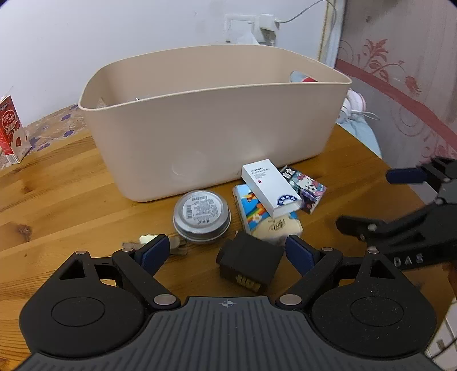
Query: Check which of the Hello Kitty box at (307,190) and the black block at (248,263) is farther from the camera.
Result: The Hello Kitty box is further.
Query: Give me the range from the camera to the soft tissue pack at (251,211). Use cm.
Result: Around 18.9 centimetres.
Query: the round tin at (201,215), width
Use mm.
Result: Looks like 53 millimetres.
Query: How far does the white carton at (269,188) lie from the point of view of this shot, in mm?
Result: Close to 185 millimetres.
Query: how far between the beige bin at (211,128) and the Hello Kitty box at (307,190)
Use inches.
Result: It's about 4.5 inches.
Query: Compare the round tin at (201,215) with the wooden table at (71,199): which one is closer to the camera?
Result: The closer one is the round tin.
